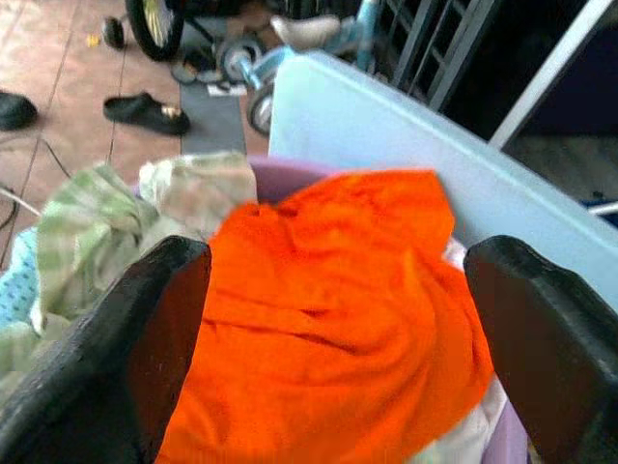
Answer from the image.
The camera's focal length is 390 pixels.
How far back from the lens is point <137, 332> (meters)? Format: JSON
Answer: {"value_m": 0.061}
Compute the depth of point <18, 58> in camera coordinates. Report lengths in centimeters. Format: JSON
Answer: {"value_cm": 117.0}
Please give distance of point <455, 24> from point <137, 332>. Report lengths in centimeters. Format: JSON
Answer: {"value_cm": 117.0}
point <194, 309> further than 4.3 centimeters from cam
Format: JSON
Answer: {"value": true}
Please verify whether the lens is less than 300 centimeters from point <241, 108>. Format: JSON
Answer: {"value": true}
